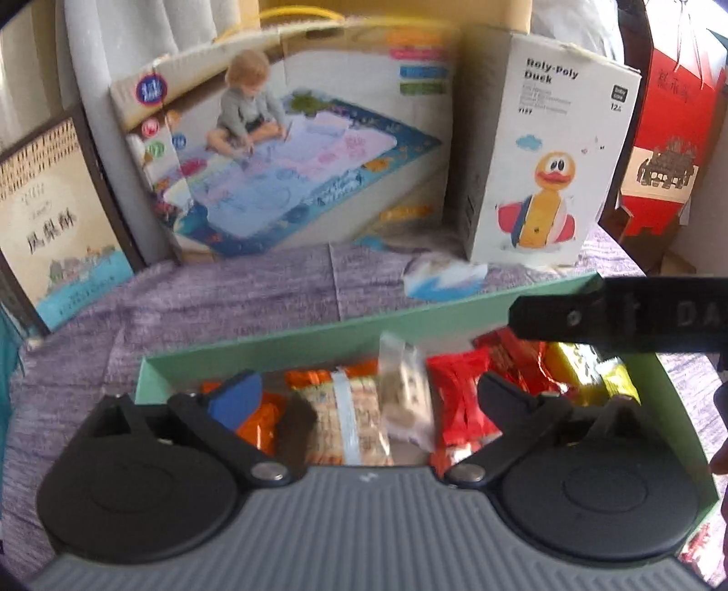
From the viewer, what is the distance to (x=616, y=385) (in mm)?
194

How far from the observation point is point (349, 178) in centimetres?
32.0

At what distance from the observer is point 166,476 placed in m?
0.051

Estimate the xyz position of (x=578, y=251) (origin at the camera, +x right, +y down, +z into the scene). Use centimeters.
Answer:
(24.1, -4.6, 32.9)

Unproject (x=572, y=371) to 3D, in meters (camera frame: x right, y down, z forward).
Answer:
(0.161, 0.062, 0.224)

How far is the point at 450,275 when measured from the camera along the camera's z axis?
335 mm

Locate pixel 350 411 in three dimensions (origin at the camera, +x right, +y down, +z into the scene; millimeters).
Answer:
(-10, 72, 193)

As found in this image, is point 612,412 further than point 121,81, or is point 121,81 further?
point 121,81

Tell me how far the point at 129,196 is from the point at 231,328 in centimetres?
18.8

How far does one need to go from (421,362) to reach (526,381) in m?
0.082

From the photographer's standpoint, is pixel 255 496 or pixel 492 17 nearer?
pixel 255 496

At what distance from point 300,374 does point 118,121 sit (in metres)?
0.281

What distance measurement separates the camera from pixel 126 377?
0.251 meters

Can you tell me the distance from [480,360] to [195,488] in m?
0.233

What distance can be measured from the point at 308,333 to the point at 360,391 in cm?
5.1

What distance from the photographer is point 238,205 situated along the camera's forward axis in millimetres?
314

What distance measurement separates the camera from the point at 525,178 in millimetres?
269

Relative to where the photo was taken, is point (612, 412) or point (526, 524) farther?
point (612, 412)

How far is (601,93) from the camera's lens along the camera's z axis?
195 mm

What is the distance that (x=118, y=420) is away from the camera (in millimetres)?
74

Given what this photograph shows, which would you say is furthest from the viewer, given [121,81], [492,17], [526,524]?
[492,17]

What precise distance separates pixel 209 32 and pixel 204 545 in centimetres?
34.3

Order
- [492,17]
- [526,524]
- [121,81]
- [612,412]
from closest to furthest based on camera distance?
[526,524]
[612,412]
[121,81]
[492,17]
